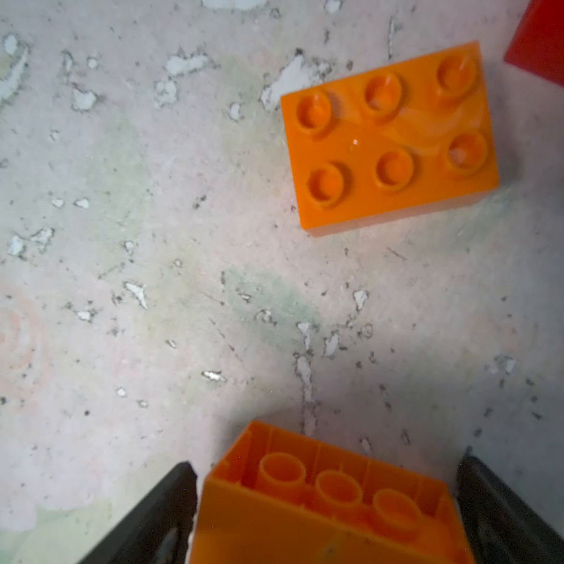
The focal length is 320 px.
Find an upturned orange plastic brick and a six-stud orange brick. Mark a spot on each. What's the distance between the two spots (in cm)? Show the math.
Upturned orange plastic brick: pixel (328, 513), depth ≈ 7.7 cm
Six-stud orange brick: pixel (392, 142), depth ≈ 7.5 cm
Gap in the image plane ≈ 8.5 cm
Depth gap = 7.7 - 7.5 = 0.2 cm
Total distance = sqrt(gap in the image plane^2 + depth gap^2) = sqrt(8.5^2 + 0.2^2) = 8.5 cm
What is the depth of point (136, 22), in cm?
10.3
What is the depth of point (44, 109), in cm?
11.0
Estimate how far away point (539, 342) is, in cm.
9.1
